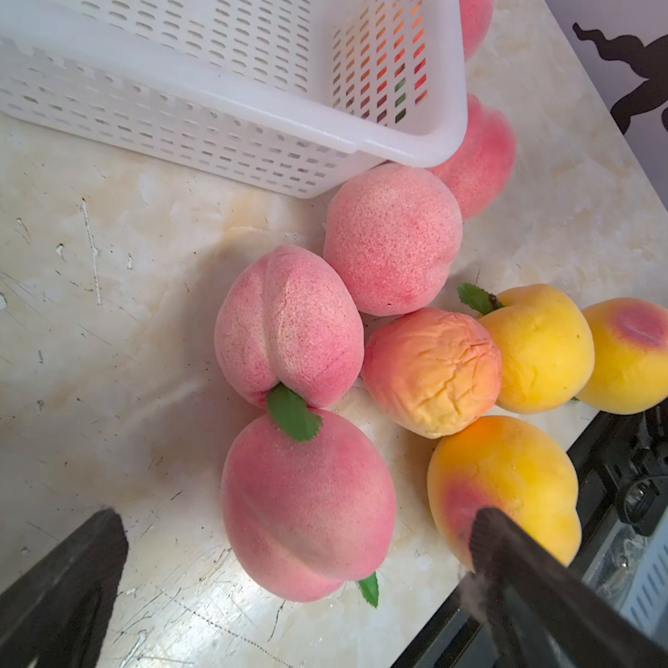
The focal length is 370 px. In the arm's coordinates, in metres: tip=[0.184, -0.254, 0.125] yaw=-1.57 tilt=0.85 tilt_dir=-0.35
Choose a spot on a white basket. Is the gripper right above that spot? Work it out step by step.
White basket: at (276, 93)
Going straight down, the gripper lands at: (241, 504)
Offset right in the picture ≈ -0.005 m (measured parallel to the ground, though from here the point appears right of the landing spot)
Offset up in the picture ≈ 0.138 m
Picture right, in the arm's axes = (cos(yaw), sin(yaw)) = (cos(-1.57), sin(-1.57)) = (0.001, -1.000)
Picture up, in the arm's axes = (-sin(yaw), cos(yaw)) = (1.000, 0.001)
Move = offset right × picture right + offset up × picture up = -0.005 × (0.001, -1.000) + 0.138 × (1.000, 0.001) = (0.138, 0.005) m
New position = tip + move = (0.184, -0.254) + (0.138, 0.005) = (0.322, -0.249) m
Distance to move = √(0.138² + 0.005²) = 0.138 m
Lined up (within 0.02 m)? 0.138 ≥ 0.02, so no
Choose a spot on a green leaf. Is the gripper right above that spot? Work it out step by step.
Green leaf: at (287, 409)
Going straight down, the gripper lands at: (241, 504)
Offset right in the picture ≈ 0.017 m
Offset up in the picture ≈ 0.034 m
Picture right, in the arm's axes = (cos(yaw), sin(yaw)) = (cos(-1.57), sin(-1.57)) = (0.001, -1.000)
Picture up, in the arm's axes = (-sin(yaw), cos(yaw)) = (1.000, 0.001)
Move = offset right × picture right + offset up × picture up = 0.017 × (0.001, -1.000) + 0.034 × (1.000, 0.001) = (0.034, -0.017) m
New position = tip + move = (0.184, -0.254) + (0.034, -0.017) = (0.218, -0.271) m
Distance to move = √(0.034² + (-0.017)²) = 0.038 m
Lined up (within 0.02 m)? 0.038 ≥ 0.02, so no
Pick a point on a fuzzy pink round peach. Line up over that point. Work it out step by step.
Fuzzy pink round peach: at (395, 230)
Going straight down, the gripper lands at: (241, 504)
Offset right in the picture ≈ 0.070 m
Offset up in the picture ≈ 0.118 m
Picture right, in the arm's axes = (cos(yaw), sin(yaw)) = (cos(-1.57), sin(-1.57)) = (0.001, -1.000)
Picture up, in the arm's axes = (-sin(yaw), cos(yaw)) = (1.000, 0.001)
Move = offset right × picture right + offset up × picture up = 0.070 × (0.001, -1.000) + 0.118 × (1.000, 0.001) = (0.118, -0.070) m
New position = tip + move = (0.184, -0.254) + (0.118, -0.070) = (0.302, -0.324) m
Distance to move = √(0.118² + (-0.070)²) = 0.137 m
Lined up before the move (within 0.02 m)? 0.137 ≥ 0.02, so no
